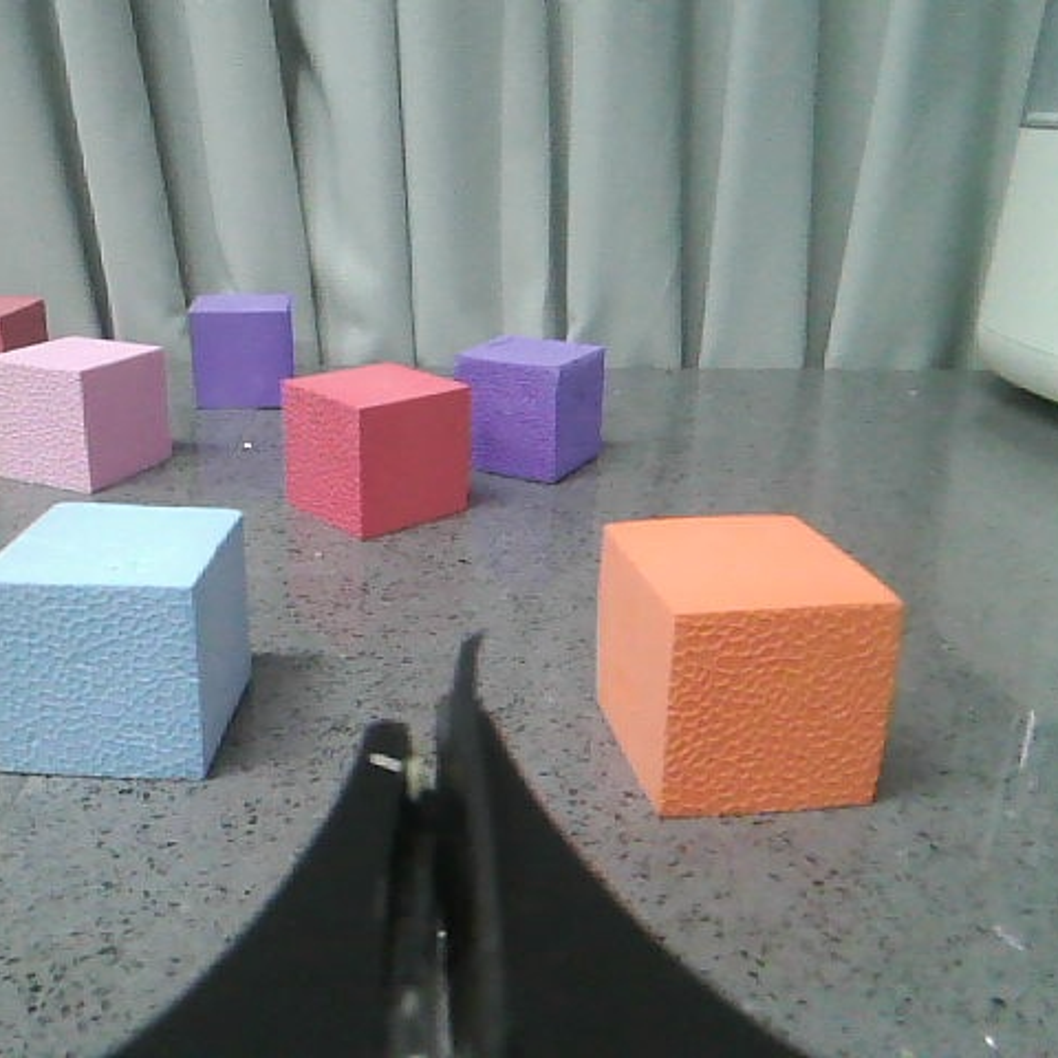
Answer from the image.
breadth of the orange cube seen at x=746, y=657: 8 centimeters
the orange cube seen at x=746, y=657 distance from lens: 27 centimeters
